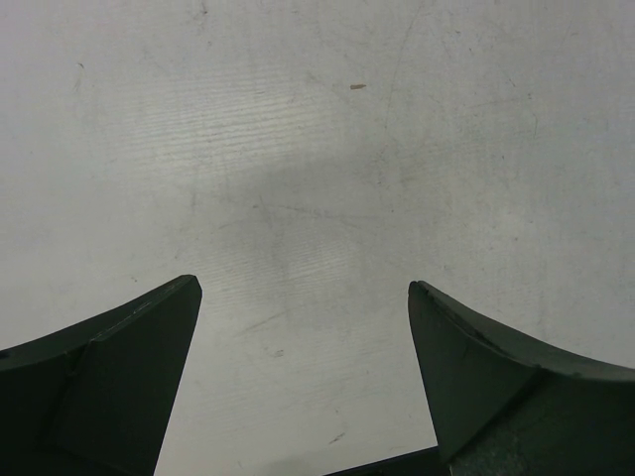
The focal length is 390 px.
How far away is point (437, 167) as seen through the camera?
0.325 meters

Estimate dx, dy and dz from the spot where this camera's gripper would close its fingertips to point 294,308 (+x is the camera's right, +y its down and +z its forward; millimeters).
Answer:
(-13, 40, 186)

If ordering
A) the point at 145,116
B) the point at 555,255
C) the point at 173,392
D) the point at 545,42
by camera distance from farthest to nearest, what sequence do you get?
the point at 555,255 → the point at 545,42 → the point at 145,116 → the point at 173,392

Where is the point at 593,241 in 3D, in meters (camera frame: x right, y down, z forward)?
(0.259, -0.001, 0.359)

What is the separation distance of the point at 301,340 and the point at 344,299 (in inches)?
2.07

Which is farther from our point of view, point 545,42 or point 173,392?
point 545,42

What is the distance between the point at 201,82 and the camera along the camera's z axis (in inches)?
11.36

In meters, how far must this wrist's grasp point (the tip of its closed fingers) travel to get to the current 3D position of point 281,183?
0.176

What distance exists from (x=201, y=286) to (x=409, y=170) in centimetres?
19.6

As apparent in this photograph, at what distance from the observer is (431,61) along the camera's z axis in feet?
1.005

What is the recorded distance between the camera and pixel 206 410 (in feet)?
1.136

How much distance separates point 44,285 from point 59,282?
0.038ft

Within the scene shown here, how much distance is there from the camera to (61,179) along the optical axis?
29.1 cm

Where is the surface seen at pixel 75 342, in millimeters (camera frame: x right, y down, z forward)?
(-52, 22, 83)

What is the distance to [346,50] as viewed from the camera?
11.68 inches

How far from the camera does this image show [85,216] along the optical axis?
0.979 feet

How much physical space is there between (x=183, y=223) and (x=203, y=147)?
0.062m

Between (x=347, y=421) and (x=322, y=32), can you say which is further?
(x=347, y=421)

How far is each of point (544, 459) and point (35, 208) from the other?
1.131 feet

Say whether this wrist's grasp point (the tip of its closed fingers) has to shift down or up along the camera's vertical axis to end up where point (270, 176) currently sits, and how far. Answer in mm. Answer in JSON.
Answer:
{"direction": "up", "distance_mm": 70}

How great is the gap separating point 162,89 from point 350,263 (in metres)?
0.199

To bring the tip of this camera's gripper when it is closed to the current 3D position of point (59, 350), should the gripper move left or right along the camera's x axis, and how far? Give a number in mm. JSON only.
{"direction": "left", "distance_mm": 47}

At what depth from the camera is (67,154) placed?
0.943 feet

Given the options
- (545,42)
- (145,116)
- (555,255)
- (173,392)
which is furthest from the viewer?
(555,255)

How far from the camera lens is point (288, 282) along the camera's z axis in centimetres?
33.0

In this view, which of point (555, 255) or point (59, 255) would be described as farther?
point (555, 255)

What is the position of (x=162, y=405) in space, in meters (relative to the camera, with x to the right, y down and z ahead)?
(-0.046, 0.049, 0.117)
